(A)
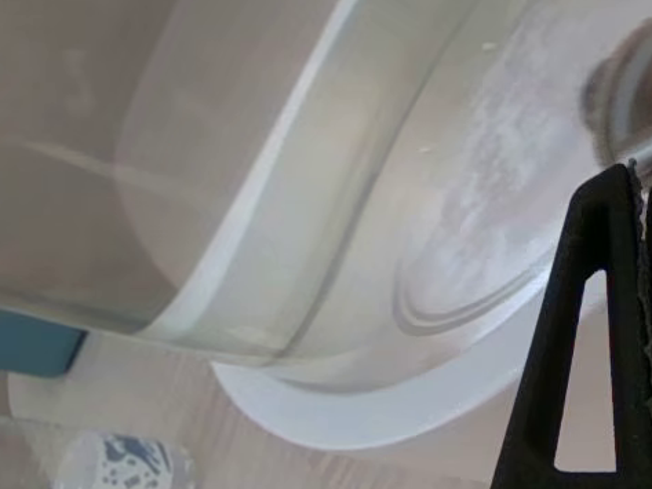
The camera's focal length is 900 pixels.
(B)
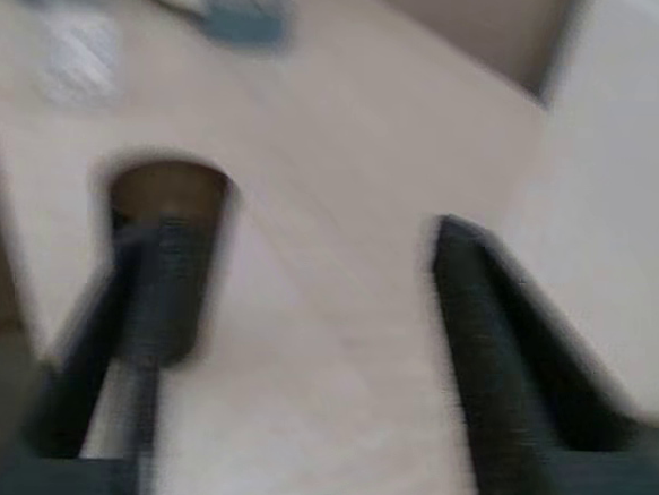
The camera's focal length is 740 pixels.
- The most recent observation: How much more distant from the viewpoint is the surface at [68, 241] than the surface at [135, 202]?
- 104 mm
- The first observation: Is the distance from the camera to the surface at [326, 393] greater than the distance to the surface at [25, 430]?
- nope
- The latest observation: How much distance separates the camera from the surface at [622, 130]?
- 416 mm
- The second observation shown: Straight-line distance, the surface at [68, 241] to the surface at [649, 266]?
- 362 mm
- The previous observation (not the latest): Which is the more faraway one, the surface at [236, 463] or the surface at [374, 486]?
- the surface at [236, 463]
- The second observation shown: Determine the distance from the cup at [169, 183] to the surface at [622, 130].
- 244 mm
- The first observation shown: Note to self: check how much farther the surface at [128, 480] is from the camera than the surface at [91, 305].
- 507 mm
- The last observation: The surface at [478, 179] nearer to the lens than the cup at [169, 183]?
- nope
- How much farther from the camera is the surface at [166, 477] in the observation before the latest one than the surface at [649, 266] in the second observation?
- 275 mm
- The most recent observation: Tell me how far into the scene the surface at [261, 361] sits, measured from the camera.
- 440 mm
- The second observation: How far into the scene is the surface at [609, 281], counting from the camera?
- 443 mm
